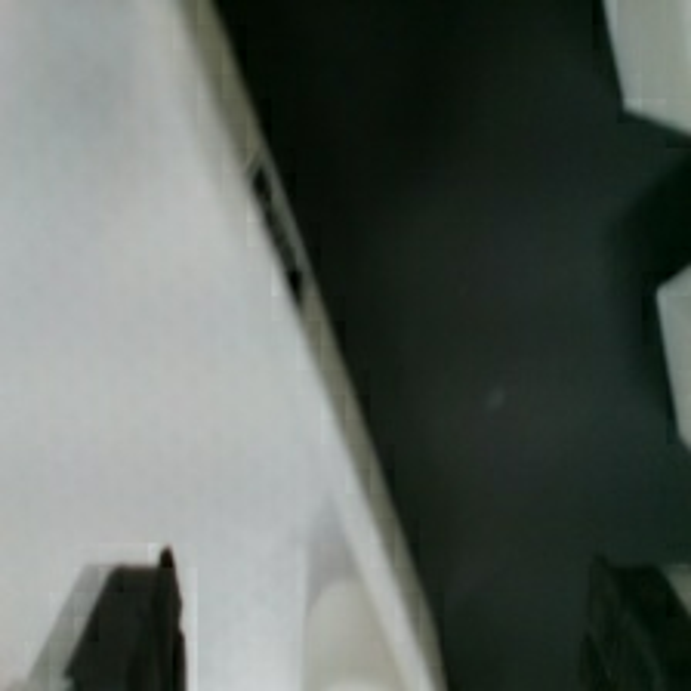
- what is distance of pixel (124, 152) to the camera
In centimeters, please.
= 12.8
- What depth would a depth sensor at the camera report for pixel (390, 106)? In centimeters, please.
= 12.9
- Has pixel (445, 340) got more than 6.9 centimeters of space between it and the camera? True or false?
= True
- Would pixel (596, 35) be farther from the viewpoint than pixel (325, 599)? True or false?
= False
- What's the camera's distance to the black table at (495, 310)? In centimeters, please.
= 14.2
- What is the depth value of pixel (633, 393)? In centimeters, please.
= 14.9
